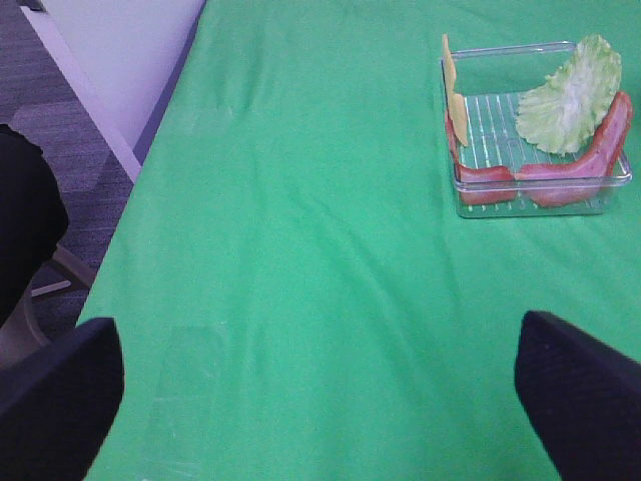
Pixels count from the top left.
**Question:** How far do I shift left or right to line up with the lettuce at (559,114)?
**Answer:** Right 233 millimeters.

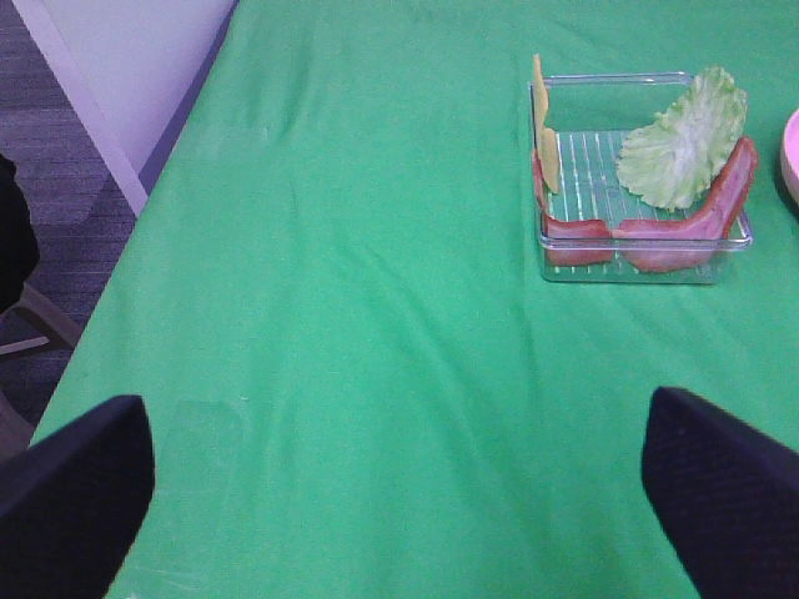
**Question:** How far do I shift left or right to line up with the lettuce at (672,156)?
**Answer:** Right 219 millimeters.

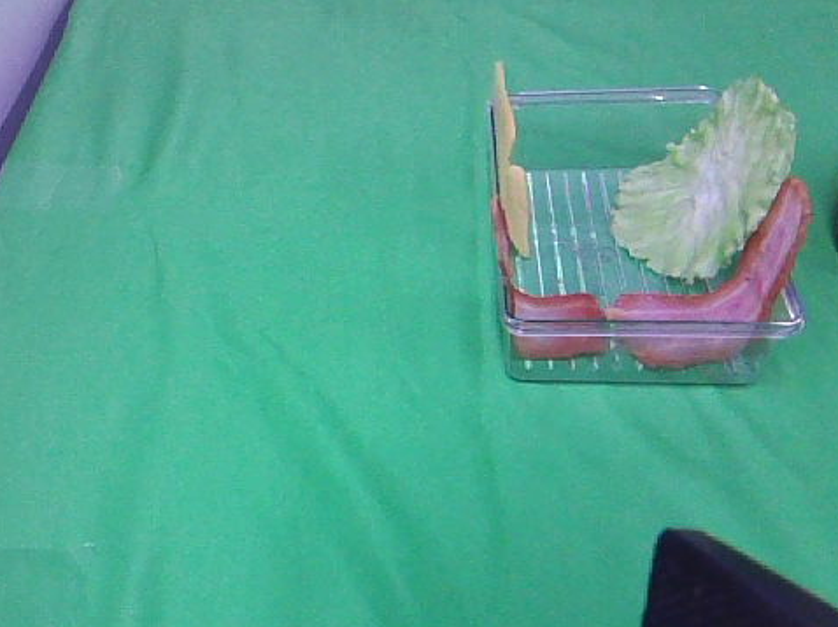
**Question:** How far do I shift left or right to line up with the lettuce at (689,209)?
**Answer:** Right 220 millimeters.

